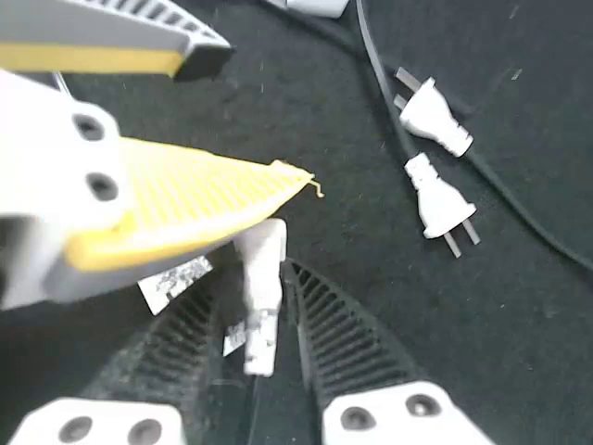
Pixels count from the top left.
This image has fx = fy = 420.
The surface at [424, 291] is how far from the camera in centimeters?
20.8 cm
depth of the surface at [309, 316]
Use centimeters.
10.2 cm
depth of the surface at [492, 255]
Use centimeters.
21.7 cm
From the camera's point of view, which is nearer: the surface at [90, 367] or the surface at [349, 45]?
the surface at [90, 367]
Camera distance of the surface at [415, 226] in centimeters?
21.1 cm
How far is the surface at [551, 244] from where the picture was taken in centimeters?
22.5 cm
